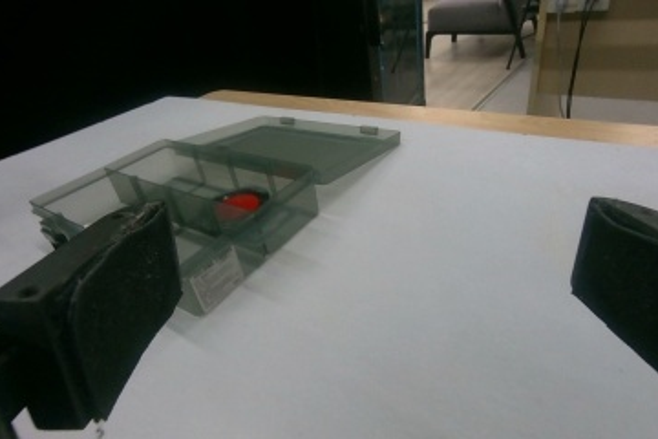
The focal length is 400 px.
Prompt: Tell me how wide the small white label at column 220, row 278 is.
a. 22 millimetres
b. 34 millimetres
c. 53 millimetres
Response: b

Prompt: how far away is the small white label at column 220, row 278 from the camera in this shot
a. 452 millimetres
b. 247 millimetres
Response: b

